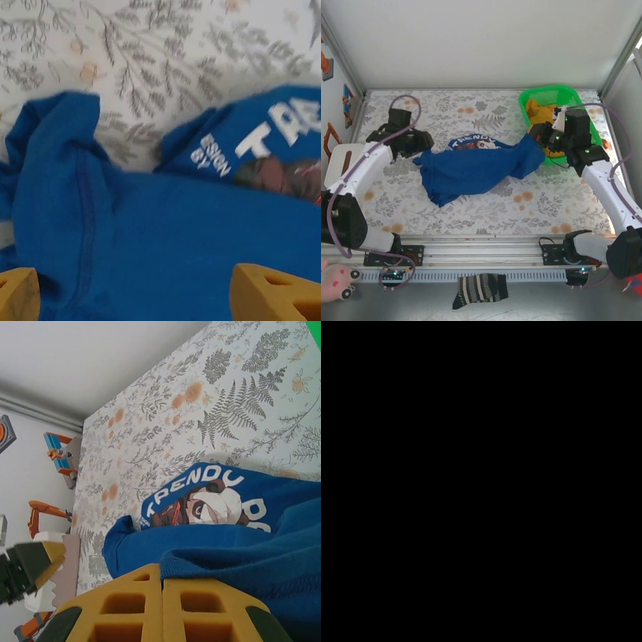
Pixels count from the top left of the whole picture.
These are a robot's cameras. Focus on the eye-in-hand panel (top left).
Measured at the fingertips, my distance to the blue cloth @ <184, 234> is 111 millimeters.
